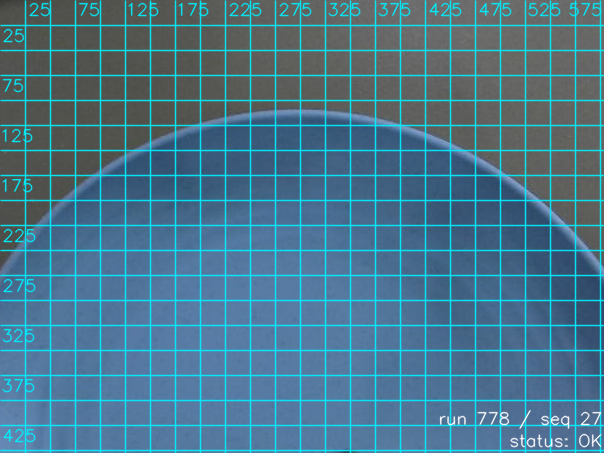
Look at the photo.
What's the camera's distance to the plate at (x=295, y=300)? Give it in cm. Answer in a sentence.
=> In this image, the depth of the plate at (x=295, y=300) is roughly 18.9 cm.
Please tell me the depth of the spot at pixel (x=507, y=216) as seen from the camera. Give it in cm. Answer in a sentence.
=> In camera coordinates, the spot at pixel (x=507, y=216) has a depth of 17.1 cm.
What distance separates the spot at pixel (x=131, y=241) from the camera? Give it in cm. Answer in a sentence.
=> In this image, the depth of the spot at pixel (x=131, y=241) is roughly 18.3 cm.
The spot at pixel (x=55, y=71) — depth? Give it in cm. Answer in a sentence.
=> The camera is separated from the spot at pixel (x=55, y=71) by 20.8 cm.
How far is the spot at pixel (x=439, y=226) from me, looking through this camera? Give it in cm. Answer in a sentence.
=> The distance from the camera to the spot at pixel (x=439, y=226) is 18.1 cm.
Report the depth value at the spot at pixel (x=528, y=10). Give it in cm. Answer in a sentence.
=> Judging by eye, the spot at pixel (x=528, y=10) is 19.8 cm from the camera.
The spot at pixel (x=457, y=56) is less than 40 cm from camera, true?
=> yes
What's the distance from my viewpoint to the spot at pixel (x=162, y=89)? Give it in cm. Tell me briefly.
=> The spot at pixel (x=162, y=89) sits 20.4 cm from the camera.
